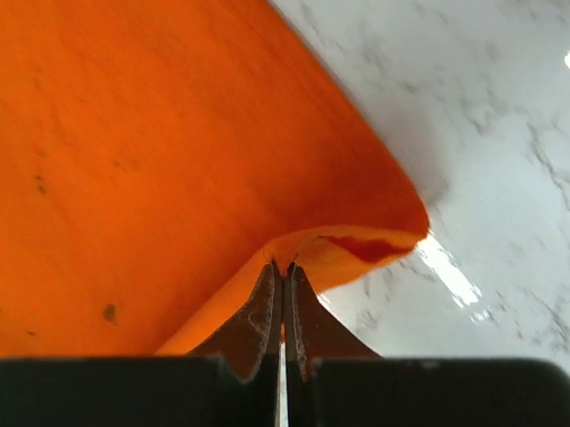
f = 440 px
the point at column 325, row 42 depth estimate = 7.9 inches
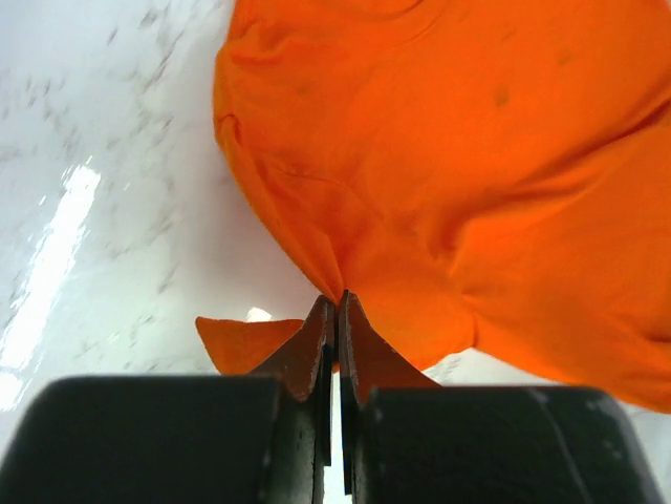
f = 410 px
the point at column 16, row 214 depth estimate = 8.0 inches
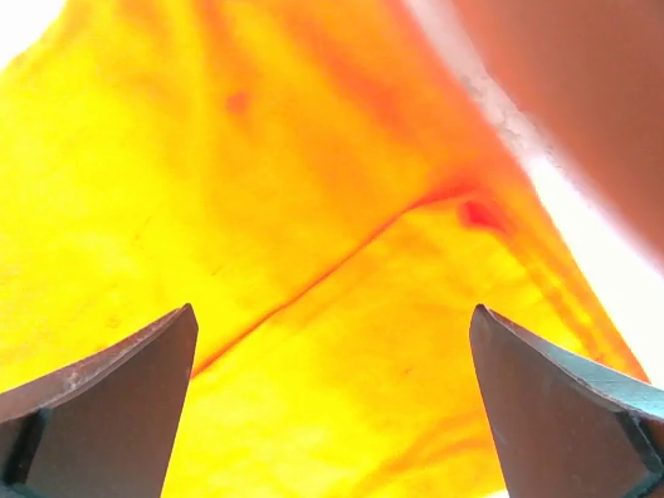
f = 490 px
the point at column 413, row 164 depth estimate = 7.9 inches
